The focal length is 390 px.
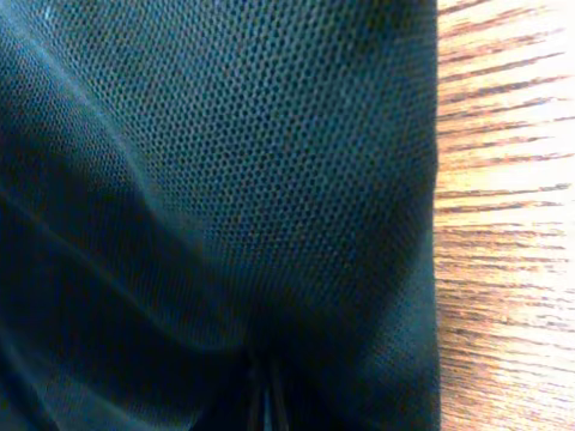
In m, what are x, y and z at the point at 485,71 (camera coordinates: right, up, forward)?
(0.031, 0.023, 0.061)

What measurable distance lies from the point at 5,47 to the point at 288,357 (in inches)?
3.66

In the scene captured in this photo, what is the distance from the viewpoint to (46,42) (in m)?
0.077

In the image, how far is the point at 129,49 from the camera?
7.1 centimetres

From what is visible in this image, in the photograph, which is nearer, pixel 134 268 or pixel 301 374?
pixel 301 374

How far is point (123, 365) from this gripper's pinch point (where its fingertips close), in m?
0.045

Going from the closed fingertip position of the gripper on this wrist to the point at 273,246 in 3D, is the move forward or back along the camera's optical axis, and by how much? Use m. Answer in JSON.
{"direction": "back", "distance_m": 0.019}

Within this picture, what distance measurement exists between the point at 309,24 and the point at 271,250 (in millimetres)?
40

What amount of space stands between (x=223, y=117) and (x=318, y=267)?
0.033 metres

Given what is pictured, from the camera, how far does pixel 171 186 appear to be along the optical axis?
7.8 cm

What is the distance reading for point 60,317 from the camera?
10.7 cm

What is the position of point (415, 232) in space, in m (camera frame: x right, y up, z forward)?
(0.023, -0.003, 0.072)

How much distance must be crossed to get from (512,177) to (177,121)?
59 millimetres

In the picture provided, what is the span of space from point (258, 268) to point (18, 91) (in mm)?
69

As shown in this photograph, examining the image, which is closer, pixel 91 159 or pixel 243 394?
pixel 243 394

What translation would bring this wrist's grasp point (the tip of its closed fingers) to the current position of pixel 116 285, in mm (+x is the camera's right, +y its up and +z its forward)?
(-41, 16, 5)

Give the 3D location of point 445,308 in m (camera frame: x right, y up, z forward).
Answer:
(0.031, -0.018, 0.078)

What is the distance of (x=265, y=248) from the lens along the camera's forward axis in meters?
0.076

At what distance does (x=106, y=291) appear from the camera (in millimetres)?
102

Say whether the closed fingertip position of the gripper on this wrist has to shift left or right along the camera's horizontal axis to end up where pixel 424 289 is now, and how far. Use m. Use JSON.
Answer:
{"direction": "right", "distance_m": 0.030}

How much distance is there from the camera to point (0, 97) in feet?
0.289

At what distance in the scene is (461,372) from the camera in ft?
0.265

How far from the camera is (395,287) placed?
76 mm

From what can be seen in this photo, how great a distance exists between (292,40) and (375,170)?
0.025 meters

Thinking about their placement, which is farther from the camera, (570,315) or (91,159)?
(91,159)
